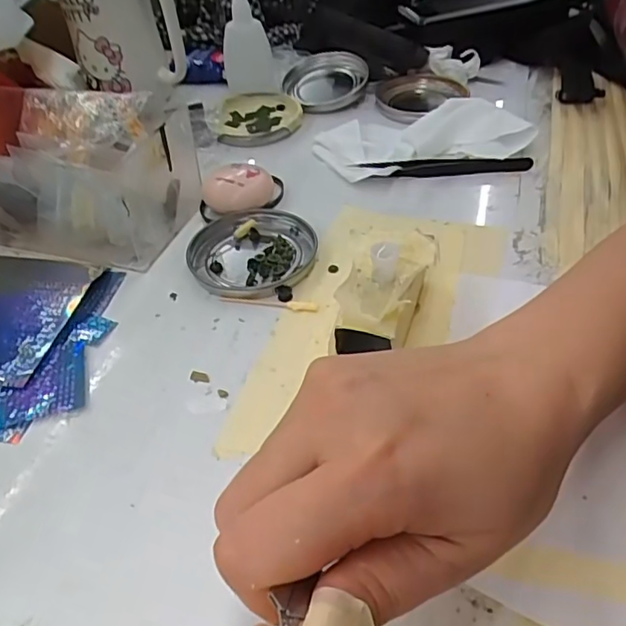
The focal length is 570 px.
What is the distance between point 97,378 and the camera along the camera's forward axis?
0.973 ft

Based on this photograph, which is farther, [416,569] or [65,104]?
[65,104]

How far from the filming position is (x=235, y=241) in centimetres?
37.3

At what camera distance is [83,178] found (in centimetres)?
32.1

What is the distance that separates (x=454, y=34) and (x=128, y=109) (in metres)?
0.328

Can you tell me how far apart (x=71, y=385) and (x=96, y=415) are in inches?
0.99

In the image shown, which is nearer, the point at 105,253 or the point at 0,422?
the point at 0,422

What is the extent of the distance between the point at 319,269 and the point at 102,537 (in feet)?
0.617

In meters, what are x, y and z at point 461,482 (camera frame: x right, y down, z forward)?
(0.038, 0.043, 0.146)

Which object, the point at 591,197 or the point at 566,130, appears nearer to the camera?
the point at 591,197

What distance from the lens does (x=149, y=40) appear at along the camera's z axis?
499mm

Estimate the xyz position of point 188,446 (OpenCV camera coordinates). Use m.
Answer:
(-0.057, 0.062, 0.264)

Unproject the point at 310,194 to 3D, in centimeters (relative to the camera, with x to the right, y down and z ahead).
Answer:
(-0.2, -8.6, 41.8)

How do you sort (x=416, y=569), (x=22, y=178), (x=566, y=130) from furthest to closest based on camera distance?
1. (x=566, y=130)
2. (x=22, y=178)
3. (x=416, y=569)

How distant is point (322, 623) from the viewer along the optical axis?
0.129m

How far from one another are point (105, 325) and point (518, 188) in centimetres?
28.8

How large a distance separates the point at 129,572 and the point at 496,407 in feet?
0.515

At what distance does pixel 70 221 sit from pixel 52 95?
0.334 ft

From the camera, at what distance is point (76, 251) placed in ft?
1.206

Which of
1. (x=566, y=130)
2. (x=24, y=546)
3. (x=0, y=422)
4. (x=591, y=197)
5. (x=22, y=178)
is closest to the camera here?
(x=24, y=546)

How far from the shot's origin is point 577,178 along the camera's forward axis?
39.3 centimetres

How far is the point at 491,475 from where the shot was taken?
151mm

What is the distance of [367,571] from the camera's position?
5.60 inches
